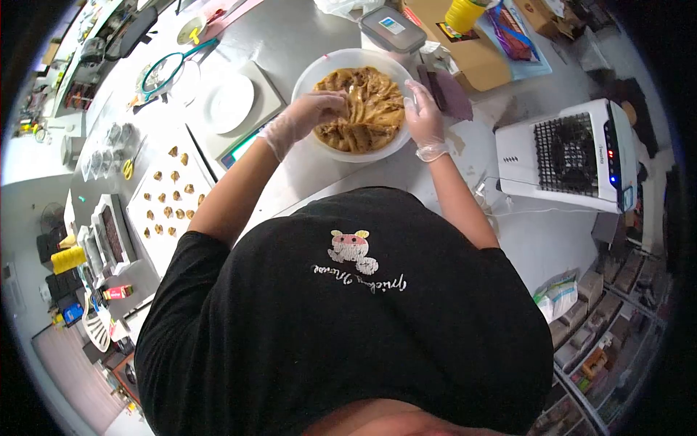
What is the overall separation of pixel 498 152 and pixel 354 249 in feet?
4.876

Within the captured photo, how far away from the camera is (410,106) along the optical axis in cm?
34.5

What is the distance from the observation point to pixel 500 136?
1109 millimetres

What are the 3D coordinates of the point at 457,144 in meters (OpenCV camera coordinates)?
(0.748, -0.502, 1.239)

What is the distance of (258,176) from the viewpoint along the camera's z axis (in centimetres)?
30.0

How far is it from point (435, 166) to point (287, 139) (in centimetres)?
24.5

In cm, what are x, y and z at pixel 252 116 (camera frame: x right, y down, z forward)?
(-19.9, -23.8, 42.9)

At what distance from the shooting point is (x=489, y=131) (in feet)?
3.902

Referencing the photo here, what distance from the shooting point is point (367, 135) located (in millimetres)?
433

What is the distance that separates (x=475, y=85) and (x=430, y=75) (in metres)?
0.125

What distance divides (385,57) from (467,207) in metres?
0.333

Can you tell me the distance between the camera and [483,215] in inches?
12.86

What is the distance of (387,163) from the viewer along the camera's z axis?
115.8cm

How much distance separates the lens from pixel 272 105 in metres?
0.424

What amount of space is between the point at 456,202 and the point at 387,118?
0.223 m

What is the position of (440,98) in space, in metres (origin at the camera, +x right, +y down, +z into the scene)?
(0.240, -0.302, 0.441)

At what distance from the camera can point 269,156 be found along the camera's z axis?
0.993 feet
